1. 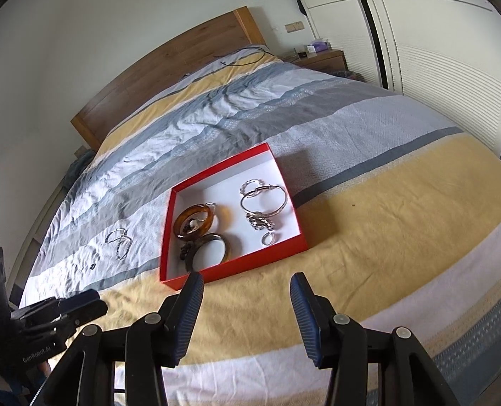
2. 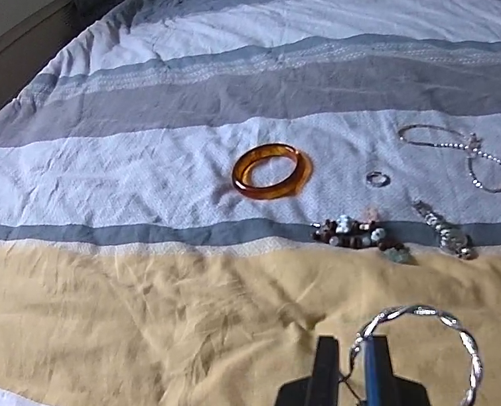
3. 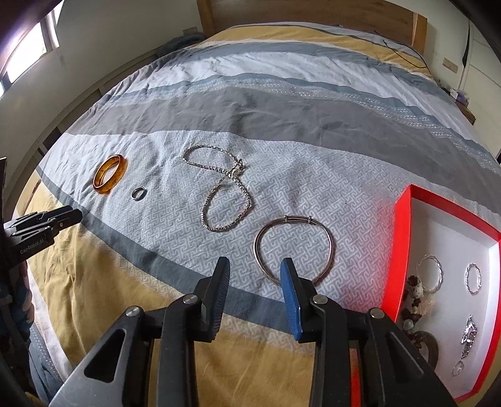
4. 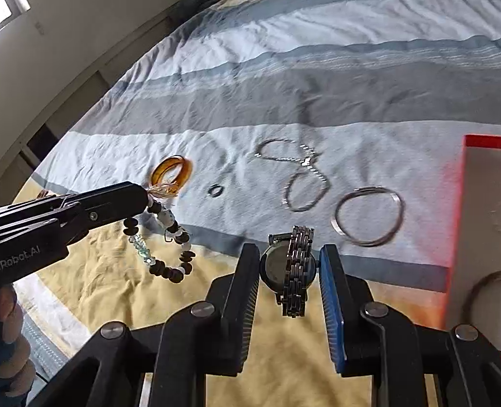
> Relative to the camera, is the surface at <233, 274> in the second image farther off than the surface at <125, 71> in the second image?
No.
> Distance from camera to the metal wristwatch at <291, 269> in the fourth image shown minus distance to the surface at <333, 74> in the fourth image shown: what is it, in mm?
About -339 mm.
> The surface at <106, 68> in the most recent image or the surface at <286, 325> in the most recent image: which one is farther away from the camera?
Looks like the surface at <106, 68> in the most recent image.
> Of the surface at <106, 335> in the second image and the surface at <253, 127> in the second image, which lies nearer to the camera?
The surface at <106, 335> in the second image is closer.
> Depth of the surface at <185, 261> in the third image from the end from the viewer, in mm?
The surface at <185, 261> in the third image from the end sits about 366 mm away.
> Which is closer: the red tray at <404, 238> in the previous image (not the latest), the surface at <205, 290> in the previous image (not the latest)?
The surface at <205, 290> in the previous image (not the latest), it seems.
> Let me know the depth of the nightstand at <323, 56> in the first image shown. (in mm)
1329 mm or so.
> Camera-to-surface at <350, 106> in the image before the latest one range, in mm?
Close to 275 mm.
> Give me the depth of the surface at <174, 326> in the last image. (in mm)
Roughly 74 mm.
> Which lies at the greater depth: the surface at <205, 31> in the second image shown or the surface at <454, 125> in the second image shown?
The surface at <205, 31> in the second image shown, it's more distant.
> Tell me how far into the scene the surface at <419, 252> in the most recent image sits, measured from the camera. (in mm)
Estimated at 232 mm.
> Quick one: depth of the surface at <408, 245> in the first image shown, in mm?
The camera is 193 mm from the surface at <408, 245> in the first image shown.
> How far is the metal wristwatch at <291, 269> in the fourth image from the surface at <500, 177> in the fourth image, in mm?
I'd say 258 mm.
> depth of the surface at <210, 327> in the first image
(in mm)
227 mm from the camera.
